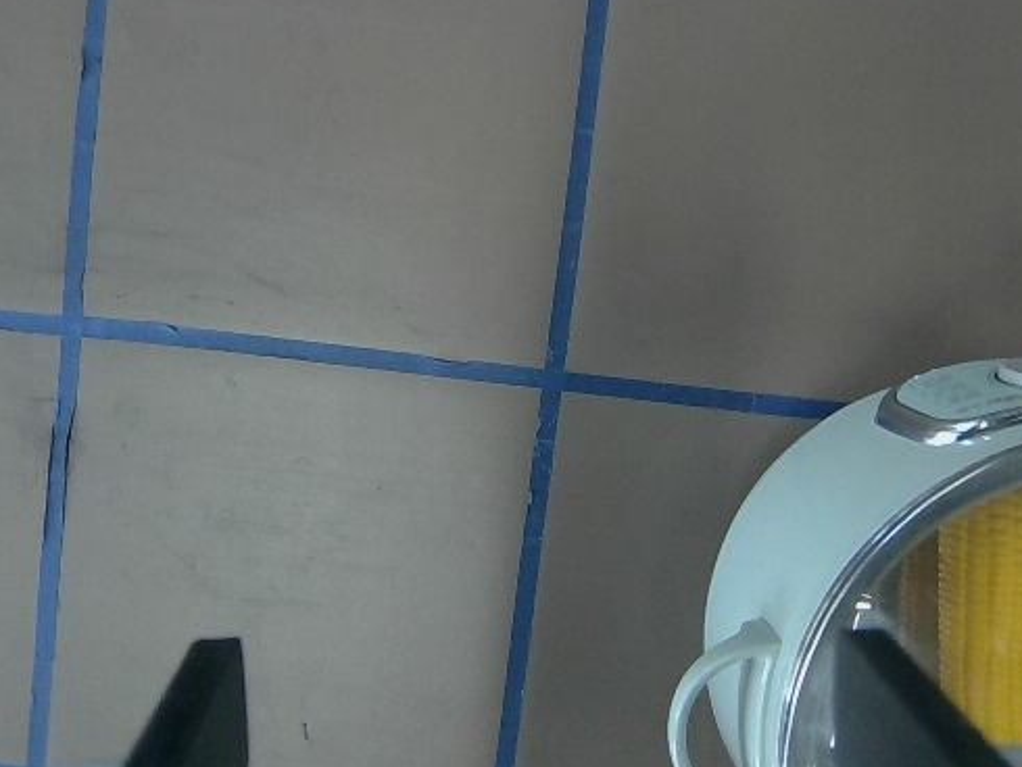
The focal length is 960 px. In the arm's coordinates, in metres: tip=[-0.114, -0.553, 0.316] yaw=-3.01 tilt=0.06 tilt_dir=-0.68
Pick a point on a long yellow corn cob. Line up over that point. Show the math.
Long yellow corn cob: at (1008, 551)
Spot straight below the gripper: (507, 385)
Error right in the picture ≈ 0.197 m
Error up in the picture ≈ -0.053 m
Picture right, in the arm's axes = (cos(yaw), sin(yaw)) = (cos(-3.01), sin(-3.01)) = (-0.991, -0.131)
Picture up, in the arm's axes = (-sin(yaw), cos(yaw)) = (0.131, -0.991)
Move = error right · picture right + error up · picture up = 0.197 · (-0.991, -0.131) + (-0.053) · (0.131, -0.991) = (-0.202, 0.027) m
Target = tip + move = (-0.114, -0.553) + (-0.202, 0.027) = (-0.316, -0.526) m
Distance to move = √((-0.202)² + 0.027²) = 0.204 m
Lined up already (within 0.02 m)? 0.204 ≥ 0.02, so no
